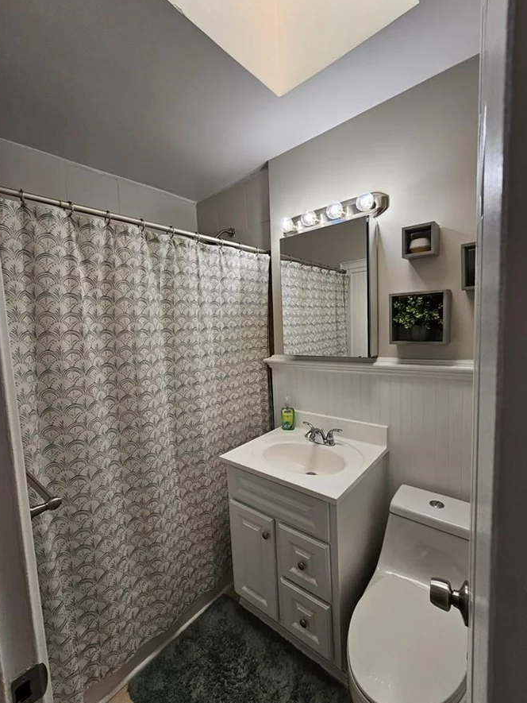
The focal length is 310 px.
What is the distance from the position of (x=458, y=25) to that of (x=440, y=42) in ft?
0.21

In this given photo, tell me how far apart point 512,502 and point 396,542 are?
133 centimetres

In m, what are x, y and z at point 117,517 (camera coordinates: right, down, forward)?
(-0.60, 0.68, 1.29)

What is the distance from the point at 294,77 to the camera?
118cm

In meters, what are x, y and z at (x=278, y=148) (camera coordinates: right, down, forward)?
(0.08, -1.09, 1.65)

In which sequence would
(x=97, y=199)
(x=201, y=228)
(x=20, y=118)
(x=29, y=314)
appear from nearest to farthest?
(x=29, y=314) → (x=20, y=118) → (x=97, y=199) → (x=201, y=228)

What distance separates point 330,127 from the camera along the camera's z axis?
4.96ft

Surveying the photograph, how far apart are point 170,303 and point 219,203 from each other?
1.00 m

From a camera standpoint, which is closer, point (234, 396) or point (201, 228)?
point (234, 396)

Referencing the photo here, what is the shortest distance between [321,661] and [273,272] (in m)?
1.88

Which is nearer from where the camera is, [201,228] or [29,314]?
[29,314]

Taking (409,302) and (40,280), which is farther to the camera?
(409,302)

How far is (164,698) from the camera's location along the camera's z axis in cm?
126

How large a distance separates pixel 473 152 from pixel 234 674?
2332 mm

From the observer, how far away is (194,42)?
3.31ft

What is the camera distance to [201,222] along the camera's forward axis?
223cm

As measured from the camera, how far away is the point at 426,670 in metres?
0.91

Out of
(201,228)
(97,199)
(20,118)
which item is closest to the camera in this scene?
(20,118)

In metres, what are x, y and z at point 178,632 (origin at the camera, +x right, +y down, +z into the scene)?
(-0.42, 1.37, 1.53)

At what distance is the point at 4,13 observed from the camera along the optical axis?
0.88m

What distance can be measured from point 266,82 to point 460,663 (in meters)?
2.03

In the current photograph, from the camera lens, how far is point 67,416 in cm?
115

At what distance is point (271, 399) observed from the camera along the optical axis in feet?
6.62
